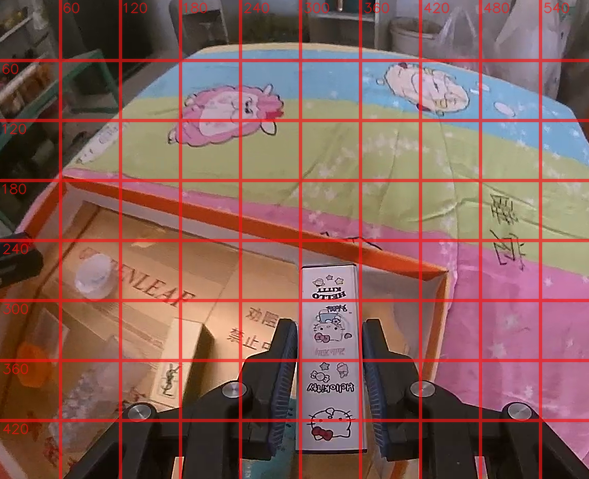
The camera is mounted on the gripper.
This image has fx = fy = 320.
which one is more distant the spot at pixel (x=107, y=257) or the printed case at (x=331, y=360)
spot at pixel (x=107, y=257)
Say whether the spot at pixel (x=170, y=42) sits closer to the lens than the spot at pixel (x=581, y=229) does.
No
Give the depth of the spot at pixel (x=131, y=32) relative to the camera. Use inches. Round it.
75
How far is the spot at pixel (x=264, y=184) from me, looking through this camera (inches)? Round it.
9
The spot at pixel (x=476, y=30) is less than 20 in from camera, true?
No
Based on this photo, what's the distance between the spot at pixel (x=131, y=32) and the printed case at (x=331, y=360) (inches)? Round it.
111
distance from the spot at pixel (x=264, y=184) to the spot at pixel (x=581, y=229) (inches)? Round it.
9
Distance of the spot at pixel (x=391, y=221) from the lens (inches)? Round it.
7
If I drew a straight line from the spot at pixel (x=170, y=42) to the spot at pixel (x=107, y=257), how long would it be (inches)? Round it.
107
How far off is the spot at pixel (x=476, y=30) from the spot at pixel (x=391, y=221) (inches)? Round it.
40
